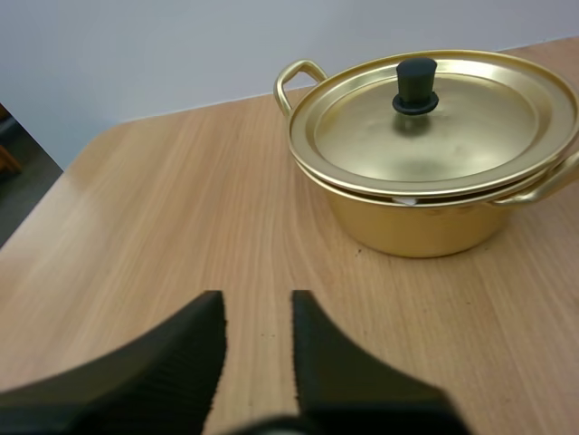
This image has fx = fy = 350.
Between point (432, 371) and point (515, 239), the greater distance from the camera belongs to point (515, 239).
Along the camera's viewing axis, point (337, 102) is 9.7 in out.
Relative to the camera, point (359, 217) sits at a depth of 8.1 in.
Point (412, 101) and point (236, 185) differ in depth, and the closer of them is point (412, 101).
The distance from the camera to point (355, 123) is 8.7 in.
